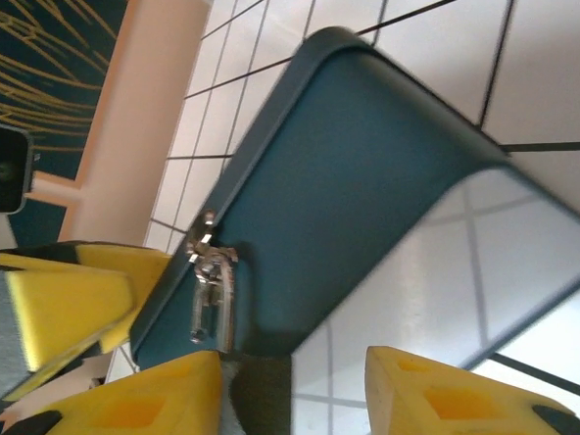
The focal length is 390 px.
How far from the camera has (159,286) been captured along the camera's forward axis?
0.158 meters

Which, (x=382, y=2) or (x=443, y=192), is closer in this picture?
(x=443, y=192)

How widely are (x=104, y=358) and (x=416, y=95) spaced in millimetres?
705

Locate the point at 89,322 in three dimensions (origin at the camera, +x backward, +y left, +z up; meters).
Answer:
(-0.133, 0.071, -0.037)

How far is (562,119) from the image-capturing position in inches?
7.04

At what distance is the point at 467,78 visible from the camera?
0.223 meters

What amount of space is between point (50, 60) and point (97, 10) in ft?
0.356

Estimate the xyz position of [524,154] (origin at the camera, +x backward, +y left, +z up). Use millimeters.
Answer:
(-189, -114, 31)

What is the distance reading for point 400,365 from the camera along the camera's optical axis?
0.257 ft

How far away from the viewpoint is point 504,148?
19.7 centimetres

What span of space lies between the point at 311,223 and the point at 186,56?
0.650 metres

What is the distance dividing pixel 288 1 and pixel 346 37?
354mm

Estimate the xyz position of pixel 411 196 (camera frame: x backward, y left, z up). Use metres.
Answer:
(-0.091, -0.028, 0.005)

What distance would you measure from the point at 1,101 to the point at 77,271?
55.7 cm

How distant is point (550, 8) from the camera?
196mm

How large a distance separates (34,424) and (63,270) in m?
0.086

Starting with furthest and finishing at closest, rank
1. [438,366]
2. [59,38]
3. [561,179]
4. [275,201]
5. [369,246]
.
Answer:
1. [59,38]
2. [561,179]
3. [275,201]
4. [369,246]
5. [438,366]

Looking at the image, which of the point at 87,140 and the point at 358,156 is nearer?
the point at 358,156

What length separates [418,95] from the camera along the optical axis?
0.101 metres

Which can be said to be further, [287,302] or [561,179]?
[561,179]

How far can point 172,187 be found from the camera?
1.854 feet

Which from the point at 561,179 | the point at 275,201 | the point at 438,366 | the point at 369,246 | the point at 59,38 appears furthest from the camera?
the point at 59,38

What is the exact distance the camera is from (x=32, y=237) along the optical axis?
0.577 metres
